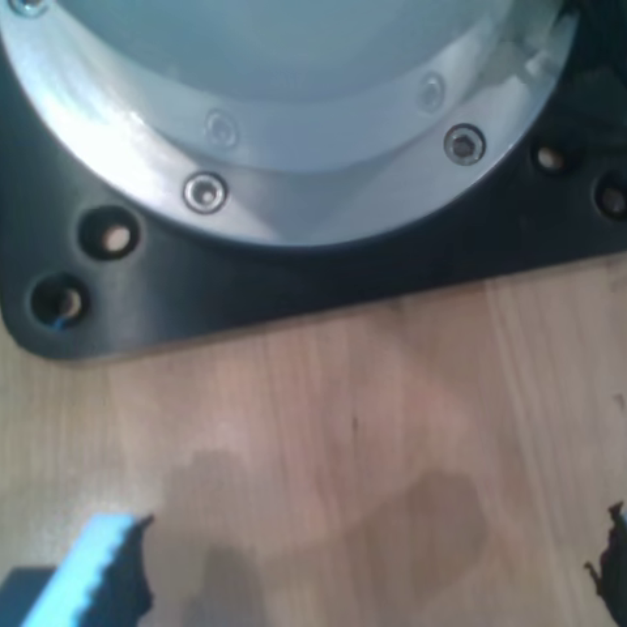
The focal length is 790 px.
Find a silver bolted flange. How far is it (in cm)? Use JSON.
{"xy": [299, 116], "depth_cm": 10.5}
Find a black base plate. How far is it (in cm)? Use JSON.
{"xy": [314, 281], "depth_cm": 15.9}
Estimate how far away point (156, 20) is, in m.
0.083
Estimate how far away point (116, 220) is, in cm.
16.7
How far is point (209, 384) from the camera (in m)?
0.172
